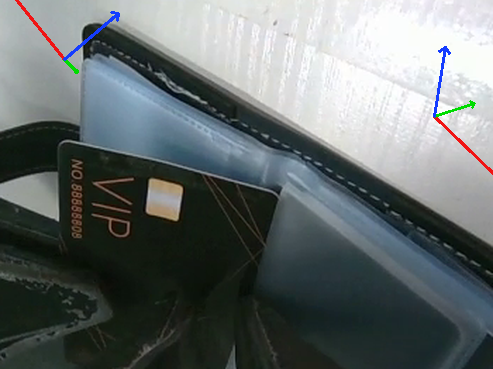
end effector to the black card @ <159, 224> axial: 1.2 cm
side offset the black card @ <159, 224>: 1.4 cm left
